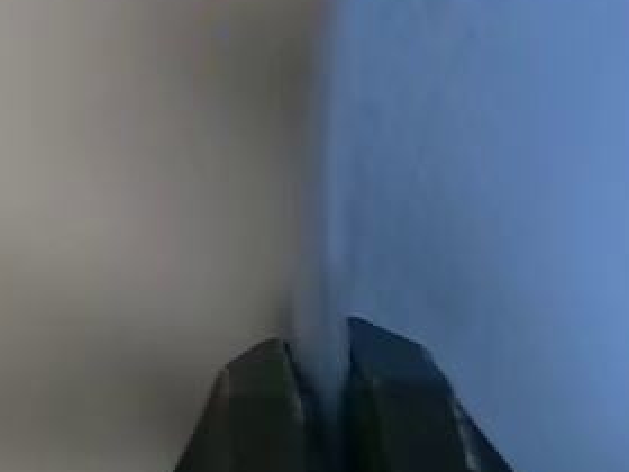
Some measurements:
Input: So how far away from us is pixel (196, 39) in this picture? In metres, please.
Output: 0.124 m.
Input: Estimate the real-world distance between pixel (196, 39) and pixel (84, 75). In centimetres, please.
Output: 1.6 cm.
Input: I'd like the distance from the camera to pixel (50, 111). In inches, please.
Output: 4.7 in.
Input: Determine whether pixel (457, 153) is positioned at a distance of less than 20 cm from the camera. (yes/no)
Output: Yes.
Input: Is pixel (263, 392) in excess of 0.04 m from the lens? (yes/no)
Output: Yes.
